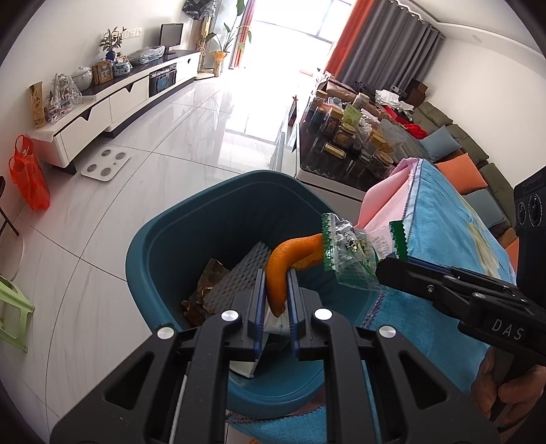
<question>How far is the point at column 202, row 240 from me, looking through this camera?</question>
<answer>about 0.225 metres</answer>
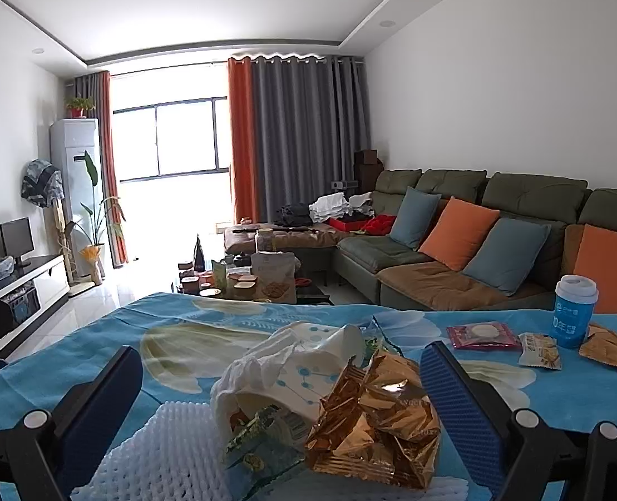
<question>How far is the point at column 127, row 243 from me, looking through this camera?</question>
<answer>about 3.625 metres</answer>
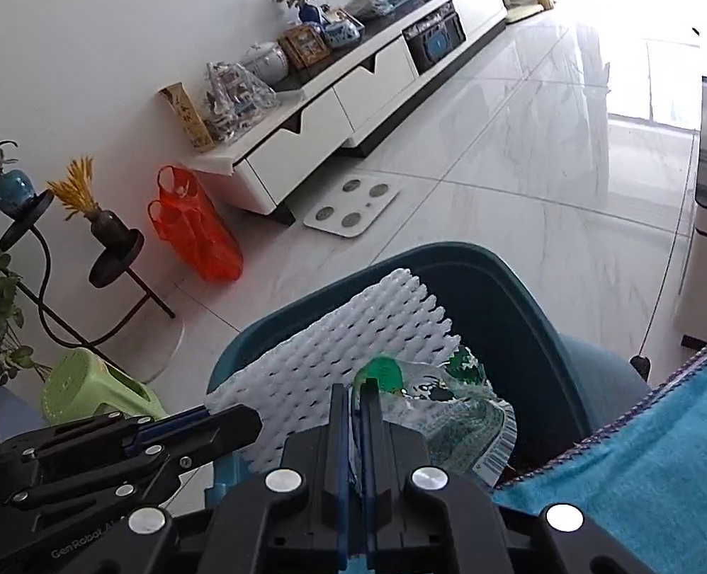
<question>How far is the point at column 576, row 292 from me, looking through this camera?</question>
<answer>about 0.966 metres</answer>
